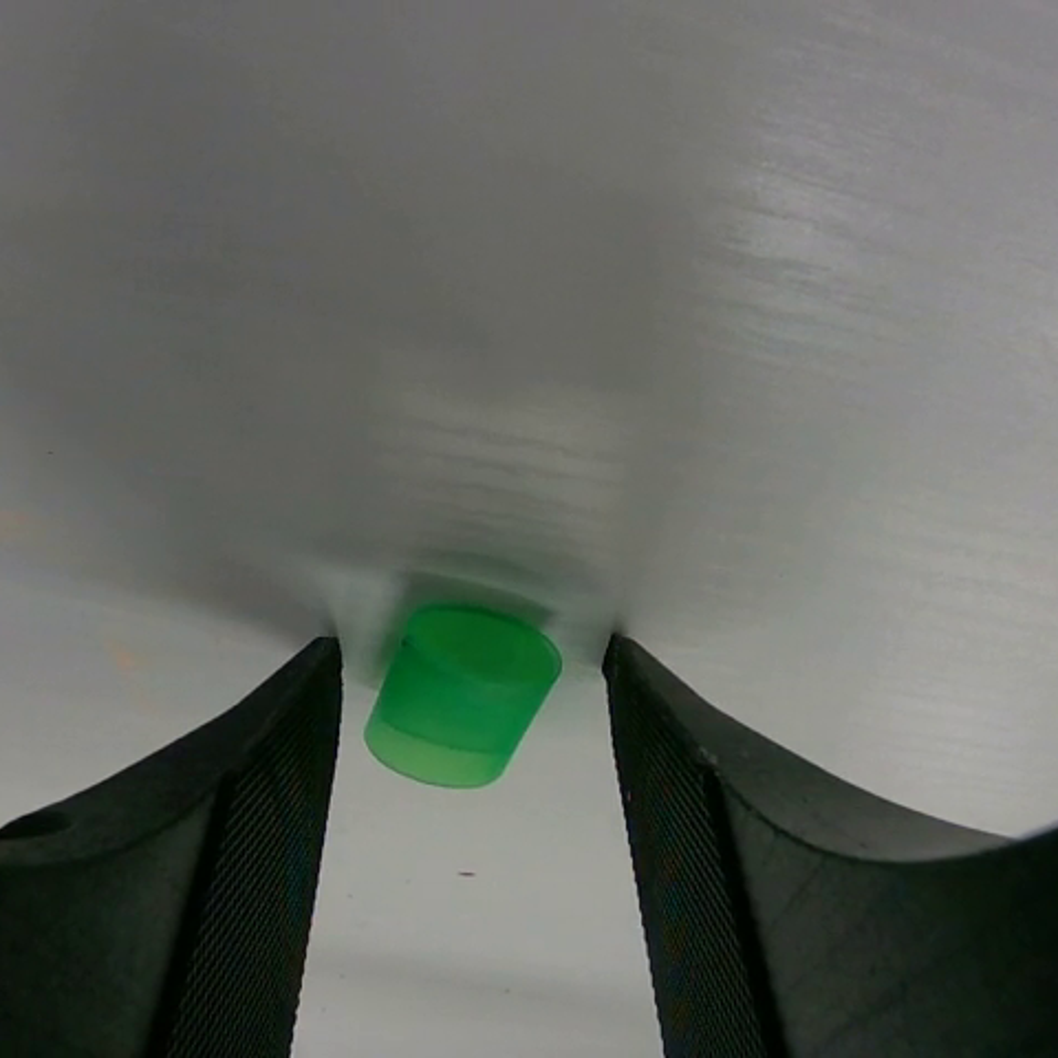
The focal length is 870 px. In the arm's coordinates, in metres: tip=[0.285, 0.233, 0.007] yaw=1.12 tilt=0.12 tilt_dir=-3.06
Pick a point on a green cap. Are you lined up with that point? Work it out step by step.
Green cap: pixel (470, 677)
Where the gripper would land: (471, 652)
Offset right in the image: about 0.001 m
Offset up in the image: about 0.009 m, after correcting for the viewing angle (in raw pixels, the point is below the landing spot)
Image right, in the arm's axes = (cos(yaw), sin(yaw)) = (cos(1.12), sin(1.12)) = (0.436, 0.900)
Image up, in the arm's axes = (-sin(yaw), cos(yaw)) = (-0.900, 0.436)
Move = offset right * image right + offset up * image up = 0.001 * (0.436, 0.900) + 0.009 * (-0.900, 0.436) = (-0.008, 0.005) m
New position = tip + move = (0.285, 0.233) + (-0.008, 0.005) = (0.277, 0.238) m
Length of the move = sqrt((-0.008)^2 + 0.005^2) = 0.009 m
Lined up (within 0.02 m)? 0.009 < 0.02, so yes
